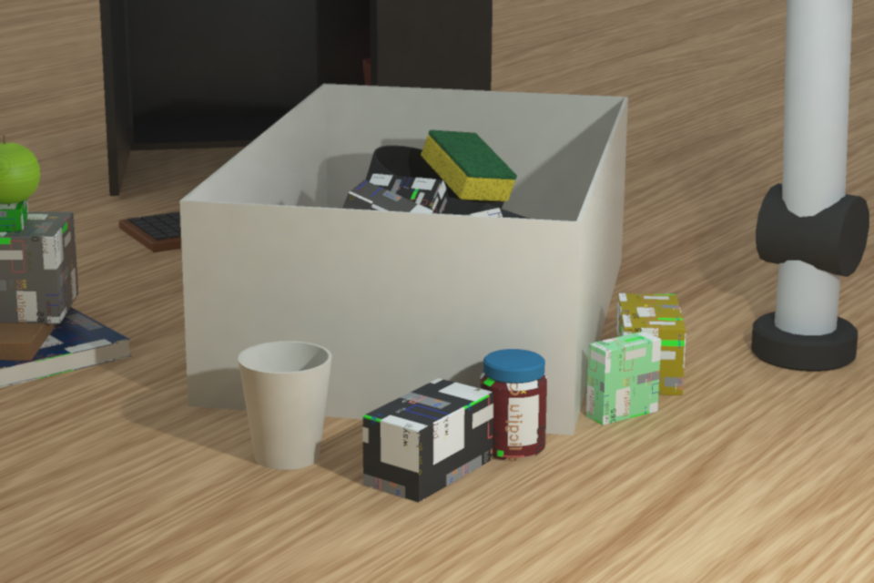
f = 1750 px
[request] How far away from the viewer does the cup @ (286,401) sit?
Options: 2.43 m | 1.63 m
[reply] 1.63 m
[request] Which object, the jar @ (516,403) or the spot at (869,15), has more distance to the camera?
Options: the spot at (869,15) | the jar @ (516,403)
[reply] the spot at (869,15)
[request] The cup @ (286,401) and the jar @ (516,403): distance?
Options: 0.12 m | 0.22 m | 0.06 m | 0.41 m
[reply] 0.22 m
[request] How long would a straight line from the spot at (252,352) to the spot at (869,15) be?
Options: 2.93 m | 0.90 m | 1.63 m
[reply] 2.93 m
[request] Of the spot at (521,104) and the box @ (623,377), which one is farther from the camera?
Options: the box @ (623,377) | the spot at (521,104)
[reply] the spot at (521,104)
